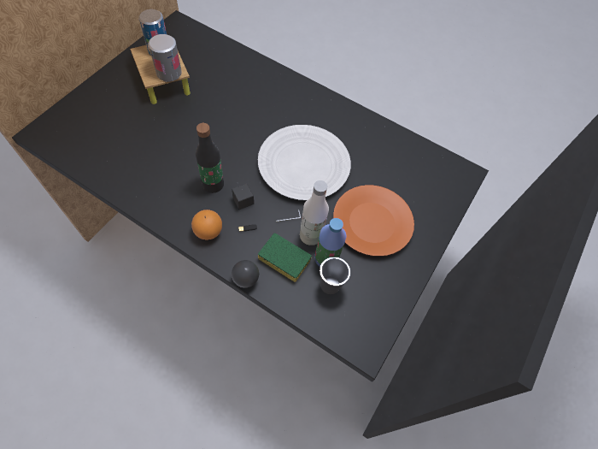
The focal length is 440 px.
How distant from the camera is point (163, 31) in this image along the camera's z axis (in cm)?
127.6

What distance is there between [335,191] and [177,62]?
0.579m

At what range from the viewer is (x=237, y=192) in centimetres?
117.0

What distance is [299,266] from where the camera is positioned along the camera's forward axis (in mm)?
1095

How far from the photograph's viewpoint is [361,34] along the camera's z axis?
100.88 inches

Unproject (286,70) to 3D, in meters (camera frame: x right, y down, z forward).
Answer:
(-0.040, -0.505, 1.463)

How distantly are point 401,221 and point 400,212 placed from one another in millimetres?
26

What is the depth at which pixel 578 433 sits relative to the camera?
159.6 centimetres

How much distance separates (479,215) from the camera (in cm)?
201.6

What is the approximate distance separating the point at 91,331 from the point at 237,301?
553 millimetres

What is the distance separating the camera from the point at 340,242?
101.7 cm

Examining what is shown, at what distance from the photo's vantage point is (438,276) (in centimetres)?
185.6

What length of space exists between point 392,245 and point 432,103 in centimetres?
143.4

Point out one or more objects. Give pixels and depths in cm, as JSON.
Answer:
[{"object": "bottle", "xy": [330, 241], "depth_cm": 101.2}, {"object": "cup", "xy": [333, 274], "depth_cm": 110.7}, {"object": "ball", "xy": [245, 274], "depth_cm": 103.8}]

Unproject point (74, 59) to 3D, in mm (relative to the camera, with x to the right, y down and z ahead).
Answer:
(-665, -489, 1310)

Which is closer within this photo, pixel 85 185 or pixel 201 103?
pixel 85 185

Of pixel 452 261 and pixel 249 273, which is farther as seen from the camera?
pixel 452 261
